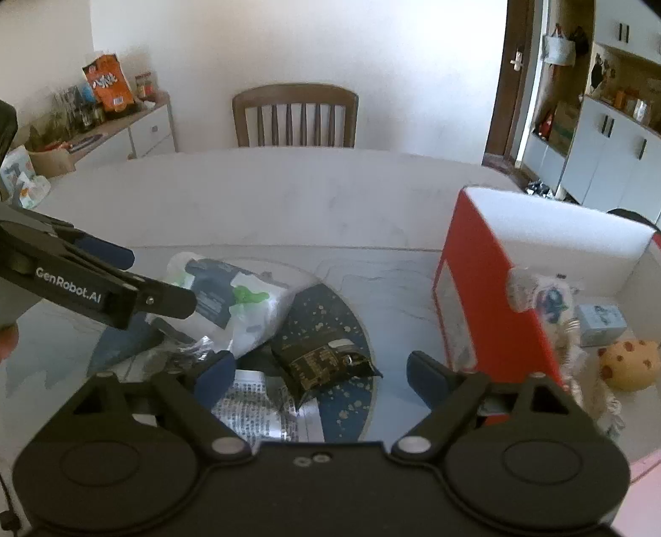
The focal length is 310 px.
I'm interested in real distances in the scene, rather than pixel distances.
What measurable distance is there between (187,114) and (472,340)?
3.991 feet

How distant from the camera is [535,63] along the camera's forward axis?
1.782 meters

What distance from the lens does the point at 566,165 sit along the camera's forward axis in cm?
176.1

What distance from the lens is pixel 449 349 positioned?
0.219 m

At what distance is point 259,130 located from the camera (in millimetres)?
1041

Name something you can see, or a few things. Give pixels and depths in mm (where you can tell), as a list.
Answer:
- dark pouch (325, 360): 186 mm
- orange box (494, 289): 159 mm
- table (287, 195): 397 mm
- cookie-shaped toy (632, 365)

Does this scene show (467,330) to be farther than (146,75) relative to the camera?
No

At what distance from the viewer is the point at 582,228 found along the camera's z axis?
0.708ft

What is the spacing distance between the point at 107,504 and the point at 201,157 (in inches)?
22.31

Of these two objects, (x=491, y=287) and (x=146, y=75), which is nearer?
(x=491, y=287)

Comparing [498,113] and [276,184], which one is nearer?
[276,184]

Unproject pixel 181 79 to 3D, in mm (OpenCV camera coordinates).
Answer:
(-536, -700, 907)

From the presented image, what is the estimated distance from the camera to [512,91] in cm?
211.3

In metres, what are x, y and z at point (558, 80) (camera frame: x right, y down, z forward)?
(1.876, -1.571, 1.730)

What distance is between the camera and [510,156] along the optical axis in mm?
2471

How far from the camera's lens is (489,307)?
0.164m

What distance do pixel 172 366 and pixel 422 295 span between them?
21.1cm

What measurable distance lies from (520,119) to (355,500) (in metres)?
3.083
